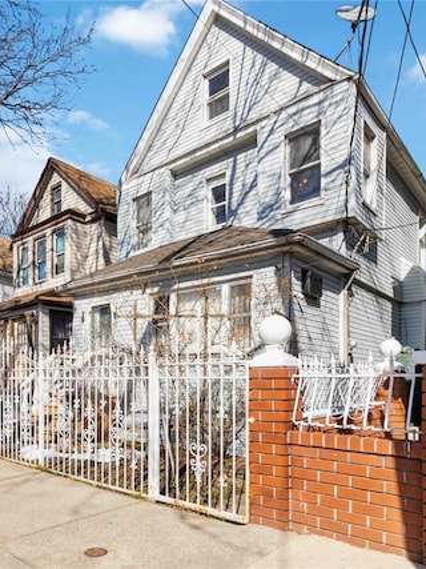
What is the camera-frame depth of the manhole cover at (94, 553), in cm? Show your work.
Edge pixels: (83, 553), (108, 551)
Real size parallel to the image plane ≈ 19.1 cm
Apparent size = √((108 - 83)² + (553 - 551)²) = 25 px
Focal length ≈ 480 px
Depth = focal length · real size / apparent size = 480 · 19.1 / 25 = 366.7 cm
